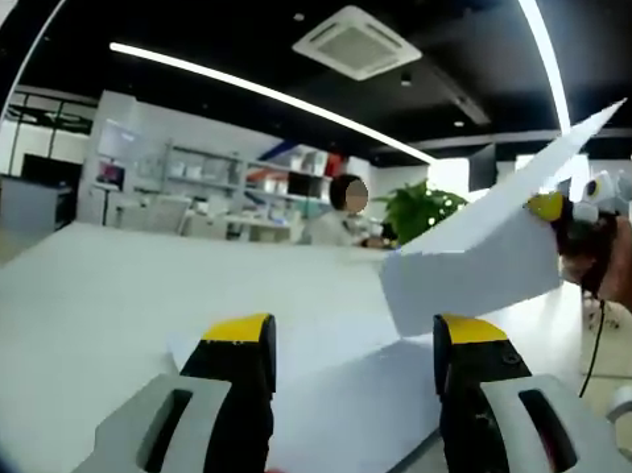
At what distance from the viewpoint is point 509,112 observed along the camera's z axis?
326.1 centimetres

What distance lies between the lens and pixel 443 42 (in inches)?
82.33

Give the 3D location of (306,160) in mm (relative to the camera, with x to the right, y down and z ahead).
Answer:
(-216, -1644, 5891)

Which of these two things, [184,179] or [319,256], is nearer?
[319,256]

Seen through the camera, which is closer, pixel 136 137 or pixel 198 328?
pixel 198 328

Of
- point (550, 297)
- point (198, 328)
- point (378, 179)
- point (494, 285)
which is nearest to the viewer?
point (494, 285)

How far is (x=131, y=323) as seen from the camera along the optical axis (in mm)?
270

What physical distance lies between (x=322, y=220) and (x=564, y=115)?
3695 mm

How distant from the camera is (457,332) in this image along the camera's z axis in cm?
8.6

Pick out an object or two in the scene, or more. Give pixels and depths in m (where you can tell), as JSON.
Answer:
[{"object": "potted plant", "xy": [425, 210], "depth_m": 0.875}, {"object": "single white sheet", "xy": [484, 249], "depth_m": 0.244}, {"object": "white table", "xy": [73, 315]}, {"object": "seated person", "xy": [347, 204], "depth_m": 1.807}]

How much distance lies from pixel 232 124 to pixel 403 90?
11.180 ft

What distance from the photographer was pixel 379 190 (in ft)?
21.024

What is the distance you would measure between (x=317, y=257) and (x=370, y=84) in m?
3.216

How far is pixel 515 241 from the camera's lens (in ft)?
0.782

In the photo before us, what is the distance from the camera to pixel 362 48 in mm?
2128

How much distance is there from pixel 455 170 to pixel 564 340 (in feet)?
19.375

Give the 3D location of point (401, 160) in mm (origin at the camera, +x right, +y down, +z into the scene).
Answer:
(1969, -1752, 6058)

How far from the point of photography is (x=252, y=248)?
1092 mm
